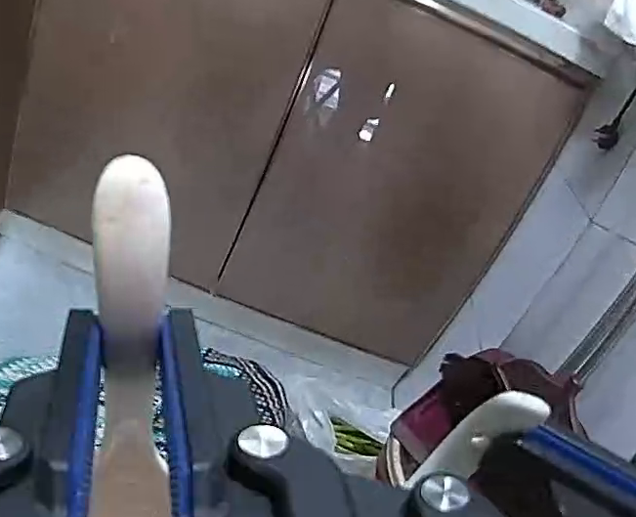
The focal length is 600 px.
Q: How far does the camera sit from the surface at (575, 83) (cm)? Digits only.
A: 88
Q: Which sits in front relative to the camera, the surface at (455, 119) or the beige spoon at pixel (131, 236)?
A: beige spoon at pixel (131, 236)
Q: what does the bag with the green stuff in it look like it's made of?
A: It looks like thin clear plastic.
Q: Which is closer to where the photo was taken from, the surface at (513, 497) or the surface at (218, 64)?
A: surface at (513, 497)
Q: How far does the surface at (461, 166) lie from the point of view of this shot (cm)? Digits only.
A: 97
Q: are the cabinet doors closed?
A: Yes, they're shut.
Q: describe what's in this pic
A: A gripper with blue-lined jaws and pale rounded finger-like pieces is in front of brown cabinet doors, with a maroon bag, a clear plastic bag of something green and a patterned cloth below.
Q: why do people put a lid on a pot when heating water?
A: The lid traps heat and steam, so the water boils faster and uses less energy.
